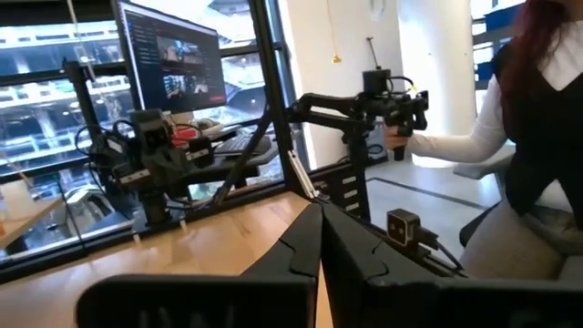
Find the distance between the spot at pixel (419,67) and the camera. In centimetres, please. approx. 309.7 cm
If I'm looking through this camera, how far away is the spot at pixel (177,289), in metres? approx. 0.035 m
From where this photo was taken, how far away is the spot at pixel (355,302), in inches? approx. 2.4 in
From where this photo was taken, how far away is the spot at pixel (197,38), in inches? approx. 47.4 in
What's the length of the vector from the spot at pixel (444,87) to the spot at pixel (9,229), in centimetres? approx. 341.3 cm
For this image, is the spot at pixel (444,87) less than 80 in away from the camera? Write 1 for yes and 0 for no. 0
